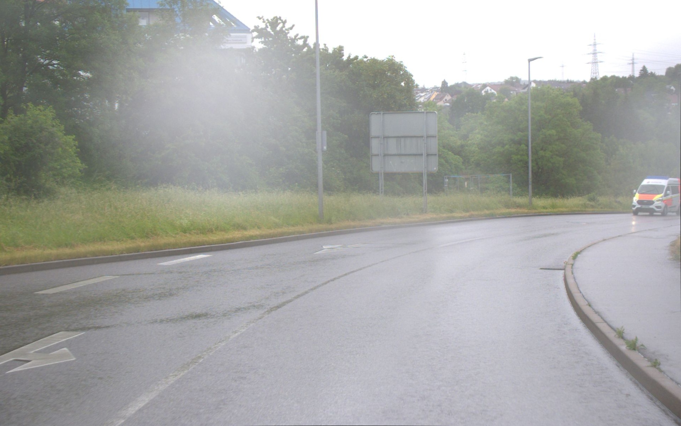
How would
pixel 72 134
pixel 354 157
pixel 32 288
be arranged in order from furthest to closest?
pixel 354 157 > pixel 72 134 > pixel 32 288

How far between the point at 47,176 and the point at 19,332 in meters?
25.6

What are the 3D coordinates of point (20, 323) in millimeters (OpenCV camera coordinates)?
(-3508, 1253, 13408)

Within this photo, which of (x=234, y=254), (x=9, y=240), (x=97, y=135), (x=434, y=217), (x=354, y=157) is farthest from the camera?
(x=354, y=157)

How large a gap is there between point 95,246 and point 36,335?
11.6 meters

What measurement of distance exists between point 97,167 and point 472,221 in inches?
669

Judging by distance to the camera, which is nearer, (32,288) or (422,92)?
(32,288)

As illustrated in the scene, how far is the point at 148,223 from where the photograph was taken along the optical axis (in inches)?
1058

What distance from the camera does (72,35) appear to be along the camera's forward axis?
163 feet

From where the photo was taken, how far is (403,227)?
42248 mm

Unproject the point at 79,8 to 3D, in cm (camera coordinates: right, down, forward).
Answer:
(-1045, -804, 4917)

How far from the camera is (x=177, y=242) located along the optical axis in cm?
2525

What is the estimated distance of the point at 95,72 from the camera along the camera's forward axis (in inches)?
1941

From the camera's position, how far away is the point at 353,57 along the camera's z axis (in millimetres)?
78024

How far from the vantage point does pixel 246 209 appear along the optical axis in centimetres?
3736

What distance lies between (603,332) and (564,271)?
11.2 meters

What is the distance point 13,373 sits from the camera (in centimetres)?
988

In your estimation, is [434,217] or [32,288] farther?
[434,217]

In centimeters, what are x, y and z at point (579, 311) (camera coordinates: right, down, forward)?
(314, 133, 1585)

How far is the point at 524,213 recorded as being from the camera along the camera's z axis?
5930cm

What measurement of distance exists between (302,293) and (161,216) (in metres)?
12.4

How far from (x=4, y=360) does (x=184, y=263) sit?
12.5m

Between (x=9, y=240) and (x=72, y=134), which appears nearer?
(x=9, y=240)
